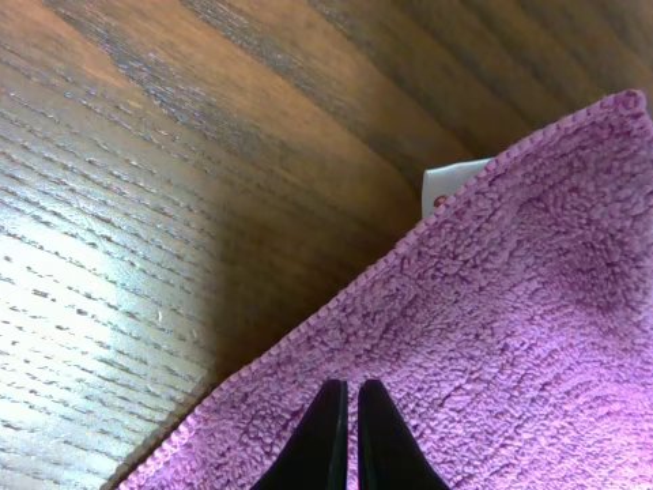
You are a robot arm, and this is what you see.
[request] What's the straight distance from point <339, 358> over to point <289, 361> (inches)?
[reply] 0.5 in
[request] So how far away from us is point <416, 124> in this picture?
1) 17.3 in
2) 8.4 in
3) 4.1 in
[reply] 3) 4.1 in
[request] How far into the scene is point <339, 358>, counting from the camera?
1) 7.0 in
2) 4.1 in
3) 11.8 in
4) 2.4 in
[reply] 2) 4.1 in
